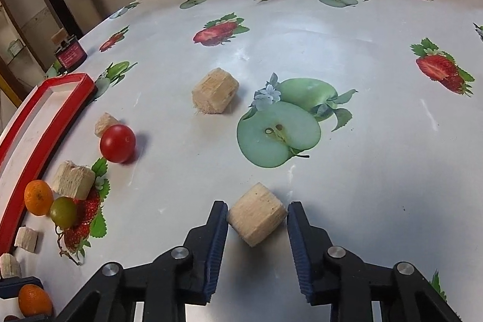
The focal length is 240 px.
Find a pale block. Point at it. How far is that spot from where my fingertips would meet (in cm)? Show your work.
Where the fingertips would meet: at (257, 212), depth ~ 12.9 cm
Pale block: at (257, 218), depth ~ 11.4 cm
Forward = object depth - fingertip depth = 11.4 - 12.9 = -1.5 cm
Right of the fingertips ~ 0.0 cm
Down from the fingertips ~ -0.1 cm
Distance = sqrt(forward**2 + right**2 + down**2) = sqrt((-1.5)**2 + 0.0**2 + (-0.1)**2) = 1.5 cm
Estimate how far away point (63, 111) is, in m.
0.21
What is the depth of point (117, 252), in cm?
13.5
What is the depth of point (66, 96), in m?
0.28
